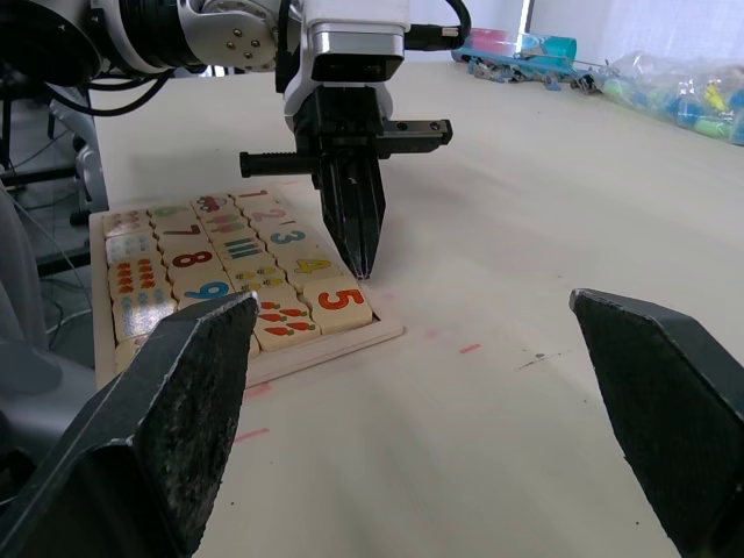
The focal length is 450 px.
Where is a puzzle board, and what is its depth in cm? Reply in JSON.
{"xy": [169, 256], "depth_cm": 26.1}
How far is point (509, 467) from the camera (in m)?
0.156
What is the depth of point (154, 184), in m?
0.366
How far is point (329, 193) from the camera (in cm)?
25.0
